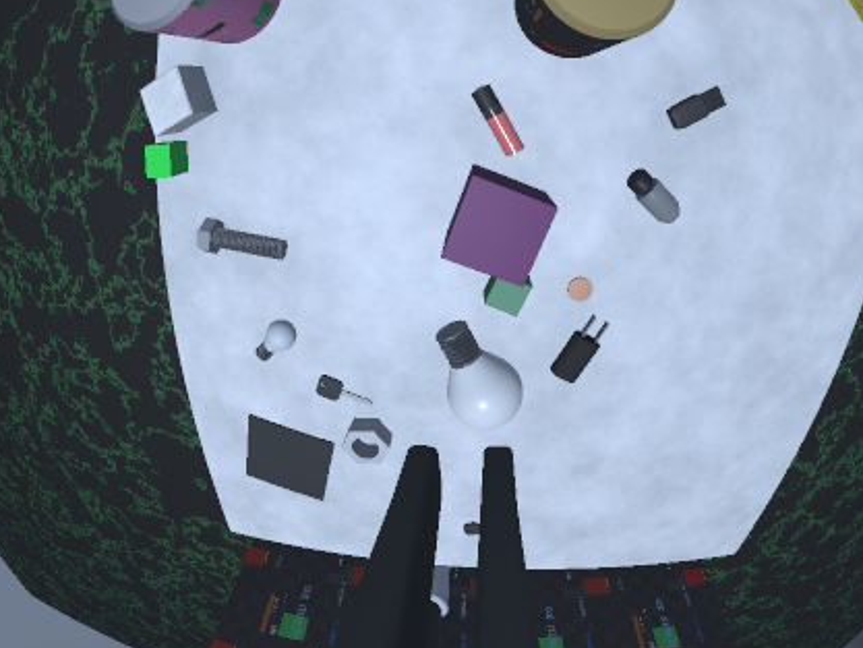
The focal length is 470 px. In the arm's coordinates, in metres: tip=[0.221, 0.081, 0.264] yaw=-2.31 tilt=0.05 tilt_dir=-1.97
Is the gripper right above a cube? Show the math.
Cube: at (499, 226)
Going straight down, the gripper lands at: (470, 234)
Error right in the picture: about 0.018 m
Error up in the picture: about 0.004 m
Picture right, in the arm's axes = (cos(yaw), sin(yaw)) = (cos(-2.31), sin(-2.31)) = (-0.674, -0.739)
Picture up, in the arm's axes = (-sin(yaw), cos(yaw)) = (0.739, -0.674)
Move = error right * picture right + error up * picture up = 0.018 * (-0.674, -0.739) + 0.004 * (0.739, -0.674) = (-0.009, -0.016) m
Target = tip + move = (0.221, 0.081) + (-0.009, -0.016) = (0.212, 0.065) m
Distance to move = sqrt((-0.009)^2 + (-0.016)^2) = 0.018 m
Lined up (within 0.02 m)? 0.018 < 0.02, so yes
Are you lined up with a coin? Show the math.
Coin: at (580, 288)
Going straight down, the gripper lands at: (470, 234)
Error right in the picture: about 0.081 m
Error up in the picture: about -0.061 m
Picture right, in the arm's axes = (cos(yaw), sin(yaw)) = (cos(-2.31), sin(-2.31)) = (-0.674, -0.739)
Picture up, in the arm's axes = (-sin(yaw), cos(yaw)) = (0.739, -0.674)
Move = error right * picture right + error up * picture up = 0.081 * (-0.674, -0.739) + (-0.061) * (0.739, -0.674) = (-0.100, -0.019) m
Target = tip + move = (0.221, 0.081) + (-0.100, -0.019) = (0.121, 0.062) m
Distance to move = sqrt((-0.100)^2 + (-0.019)^2) = 0.102 m
Lined up (within 0.02 m)? 0.102 >= 0.02, so no
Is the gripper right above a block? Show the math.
Block: at (506, 295)
Going straight down, the gripper lands at: (470, 234)
Error right in the picture: about 0.022 m
Error up in the picture: about -0.053 m
Picture right, in the arm's axes = (cos(yaw), sin(yaw)) = (cos(-2.31), sin(-2.31)) = (-0.674, -0.739)
Picture up, in the arm's axes = (-sin(yaw), cos(yaw)) = (0.739, -0.674)
Move = error right * picture right + error up * picture up = 0.022 * (-0.674, -0.739) + (-0.053) * (0.739, -0.674) = (-0.054, 0.019) m
Target = tip + move = (0.221, 0.081) + (-0.054, 0.019) = (0.167, 0.100) m
Distance to move = sqrt((-0.054)^2 + 0.019^2) = 0.057 m
Lined up (within 0.02 m)? 0.057 >= 0.02, so no
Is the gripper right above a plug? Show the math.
Plug: at (655, 195)
Going straight down, the gripper lands at: (470, 234)
Error right in the picture: about 0.130 m
Error up in the picture: about 0.015 m
Picture right, in the arm's axes = (cos(yaw), sin(yaw)) = (cos(-2.31), sin(-2.31)) = (-0.674, -0.739)
Picture up, in the arm's axes = (-sin(yaw), cos(yaw)) = (0.739, -0.674)
Move = error right * picture right + error up * picture up = 0.130 * (-0.674, -0.739) + 0.015 * (0.739, -0.674) = (-0.077, -0.106) m
Target = tip + move = (0.221, 0.081) + (-0.077, -0.106) = (0.144, -0.025) m
Distance to move = sqrt((-0.077)^2 + (-0.106)^2) = 0.131 m
Lined up (within 0.02 m)? 0.131 >= 0.02, so no
